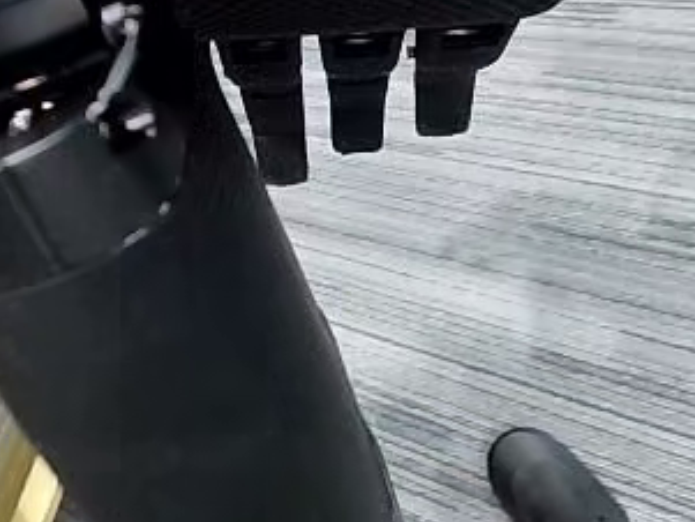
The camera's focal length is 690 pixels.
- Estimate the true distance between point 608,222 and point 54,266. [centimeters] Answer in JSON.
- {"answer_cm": 61.3}
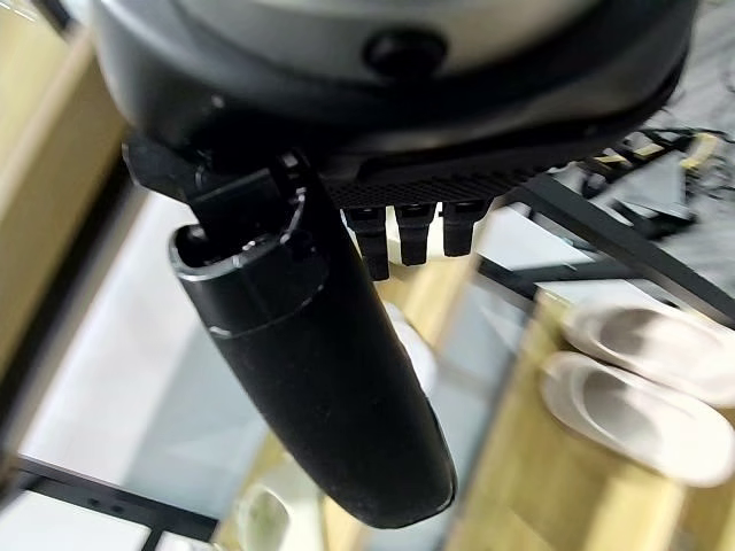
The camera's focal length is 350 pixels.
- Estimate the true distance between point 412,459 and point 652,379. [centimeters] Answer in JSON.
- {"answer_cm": 49.1}
